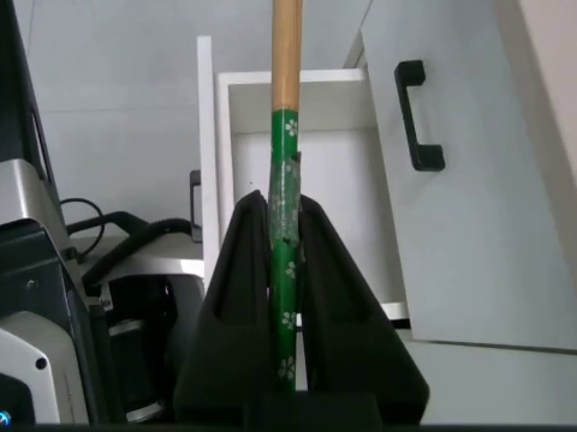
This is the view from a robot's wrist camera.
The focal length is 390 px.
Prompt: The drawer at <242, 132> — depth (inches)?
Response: Around 25.3 inches

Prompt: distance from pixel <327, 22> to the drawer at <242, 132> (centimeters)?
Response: Around 23.4 centimeters

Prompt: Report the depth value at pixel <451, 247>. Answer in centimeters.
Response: Around 33.0 centimeters

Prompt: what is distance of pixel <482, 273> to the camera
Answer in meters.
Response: Around 0.291 meters

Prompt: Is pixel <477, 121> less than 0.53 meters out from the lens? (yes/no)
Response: Yes

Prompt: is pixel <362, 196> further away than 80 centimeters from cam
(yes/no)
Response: No

